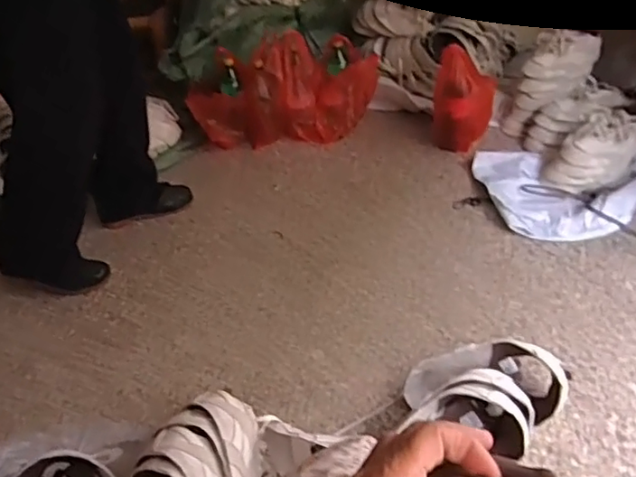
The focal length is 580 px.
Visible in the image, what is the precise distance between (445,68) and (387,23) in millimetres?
435

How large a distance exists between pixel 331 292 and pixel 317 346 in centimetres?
14.9

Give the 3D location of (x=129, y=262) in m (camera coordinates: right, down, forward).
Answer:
(-0.427, 0.054, 1.299)

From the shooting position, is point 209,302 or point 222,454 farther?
point 209,302

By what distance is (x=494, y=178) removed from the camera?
4.790 ft

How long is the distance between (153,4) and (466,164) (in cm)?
127.8

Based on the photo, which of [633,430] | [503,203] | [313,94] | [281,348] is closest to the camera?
[633,430]

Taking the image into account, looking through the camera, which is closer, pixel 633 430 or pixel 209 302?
pixel 633 430

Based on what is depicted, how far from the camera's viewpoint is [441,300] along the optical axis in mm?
1162

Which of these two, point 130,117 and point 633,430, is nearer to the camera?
point 633,430

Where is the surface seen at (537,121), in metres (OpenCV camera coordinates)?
(0.598, -0.318, 1.594)

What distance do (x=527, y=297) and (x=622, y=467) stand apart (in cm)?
36.8

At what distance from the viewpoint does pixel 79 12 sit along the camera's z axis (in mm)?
1068

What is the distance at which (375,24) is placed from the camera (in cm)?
185.8

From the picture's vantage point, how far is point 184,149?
5.590 ft

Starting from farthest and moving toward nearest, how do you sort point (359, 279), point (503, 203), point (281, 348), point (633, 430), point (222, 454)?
point (503, 203) → point (359, 279) → point (281, 348) → point (633, 430) → point (222, 454)

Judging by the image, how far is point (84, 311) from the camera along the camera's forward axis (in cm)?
119.2

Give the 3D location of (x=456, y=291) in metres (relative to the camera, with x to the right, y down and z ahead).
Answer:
(0.281, 0.107, 1.183)

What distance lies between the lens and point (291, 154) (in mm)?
1674

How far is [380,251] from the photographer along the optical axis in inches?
50.86

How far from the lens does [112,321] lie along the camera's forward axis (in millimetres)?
1170

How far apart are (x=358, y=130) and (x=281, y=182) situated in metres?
0.33

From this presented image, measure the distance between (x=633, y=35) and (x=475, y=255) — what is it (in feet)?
3.45
